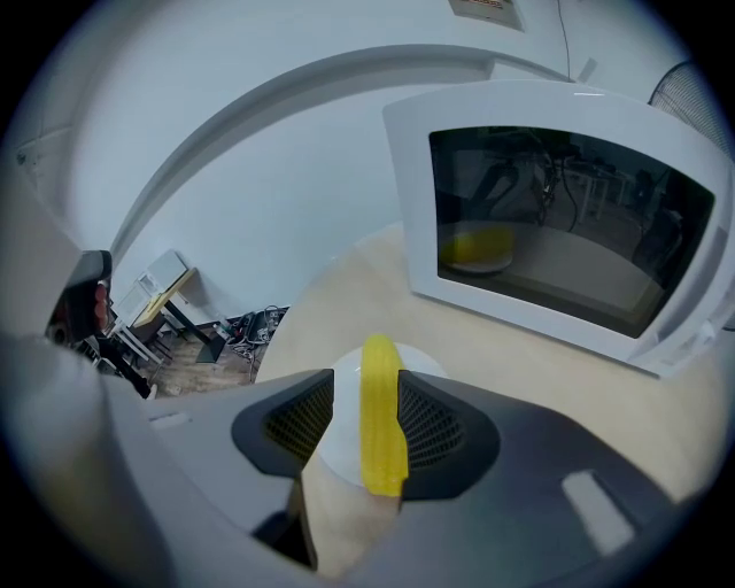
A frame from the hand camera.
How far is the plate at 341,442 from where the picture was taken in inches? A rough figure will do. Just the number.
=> 5
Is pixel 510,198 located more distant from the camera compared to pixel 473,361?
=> no
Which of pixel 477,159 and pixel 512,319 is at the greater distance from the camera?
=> pixel 512,319
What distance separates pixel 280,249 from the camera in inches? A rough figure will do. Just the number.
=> 44
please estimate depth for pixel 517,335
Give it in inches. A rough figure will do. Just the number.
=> 7
